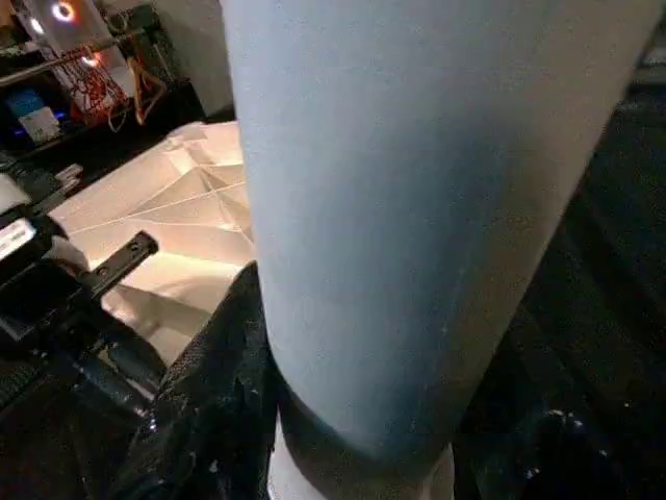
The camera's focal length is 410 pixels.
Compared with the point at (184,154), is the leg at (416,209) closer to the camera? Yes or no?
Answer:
Yes.
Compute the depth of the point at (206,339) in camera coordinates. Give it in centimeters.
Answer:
The point at (206,339) sits about 7.3 cm away.
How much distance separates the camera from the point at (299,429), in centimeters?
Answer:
The depth is 7.7 cm.
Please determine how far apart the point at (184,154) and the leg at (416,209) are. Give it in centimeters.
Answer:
The distance is about 56.1 cm.
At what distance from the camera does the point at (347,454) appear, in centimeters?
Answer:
That's 7.5 cm.
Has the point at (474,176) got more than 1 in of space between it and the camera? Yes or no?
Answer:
Yes.
